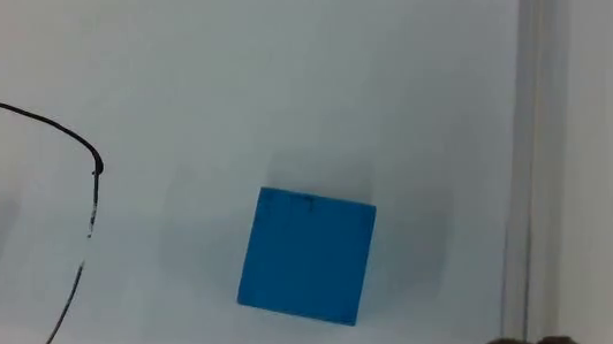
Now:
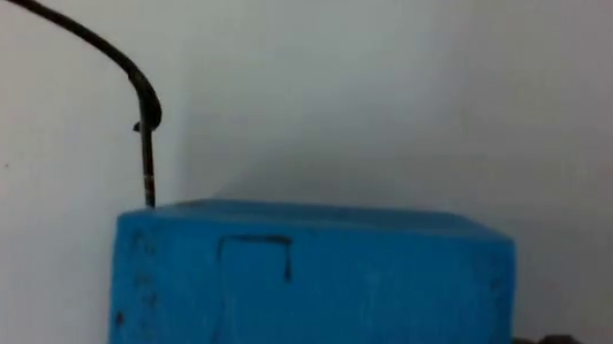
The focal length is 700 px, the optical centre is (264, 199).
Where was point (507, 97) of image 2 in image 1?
[234, 166]
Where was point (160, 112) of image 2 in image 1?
[103, 167]
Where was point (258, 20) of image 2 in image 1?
[145, 133]
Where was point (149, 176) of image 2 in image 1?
[96, 192]
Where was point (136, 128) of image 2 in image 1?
[93, 172]
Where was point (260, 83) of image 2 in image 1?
[144, 157]
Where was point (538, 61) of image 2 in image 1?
[245, 154]
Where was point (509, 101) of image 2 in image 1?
[235, 168]
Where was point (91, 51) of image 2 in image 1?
[78, 142]
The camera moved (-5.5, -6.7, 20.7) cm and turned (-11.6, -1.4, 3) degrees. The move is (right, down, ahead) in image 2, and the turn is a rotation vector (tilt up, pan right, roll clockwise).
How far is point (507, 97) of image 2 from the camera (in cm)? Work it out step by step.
In image 1: (234, 166)
Lens distortion: small
Corrected for the turn = (234, 166) rotated by (11.6, 1.4, -3) degrees = (245, 22)
Disparity in x = 245 − 507 = -262 px
Pixels from centre = 245 − 264 = -19 px
Depth = (focal length × move right − pixels from centre × move ahead) / disparity = (700 × (-5.5) − (-19) × 20.7) / (-262) = (-3850 − (-393.3)) / (-262) = -3456.7 / (-262) = 13.2 cm
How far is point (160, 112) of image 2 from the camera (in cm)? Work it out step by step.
In image 1: (103, 167)
Lens distortion: small
Corrected for the turn = (103, 167) rotated by (11.6, 1.4, -3) degrees = (111, 31)
Disparity in y = 31 − 112 = -81 px
Pixels from centre = 31 − 199 = -168 px
Depth = (focal length × move down − pixels from centre × move ahead) / disparity = (700 × (-6.7) − (-168) × 20.7) / (-81) = (-4690 − (-3477.6)) / (-81) = -1212.4 / (-81) = 15.0 cm
